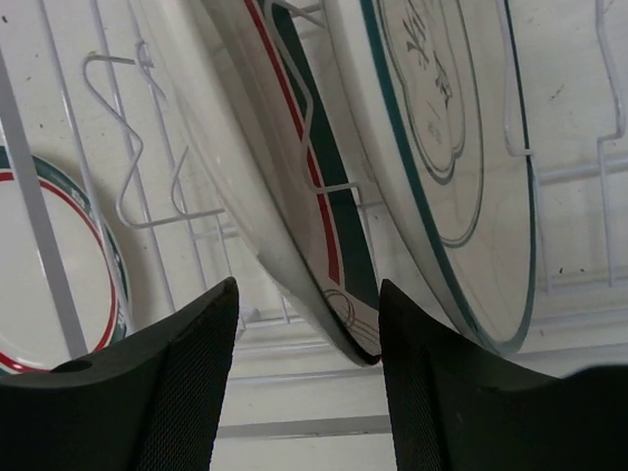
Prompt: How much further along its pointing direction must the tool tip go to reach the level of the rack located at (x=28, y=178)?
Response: 56 mm

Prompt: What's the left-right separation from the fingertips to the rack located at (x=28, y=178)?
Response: left by 122 mm

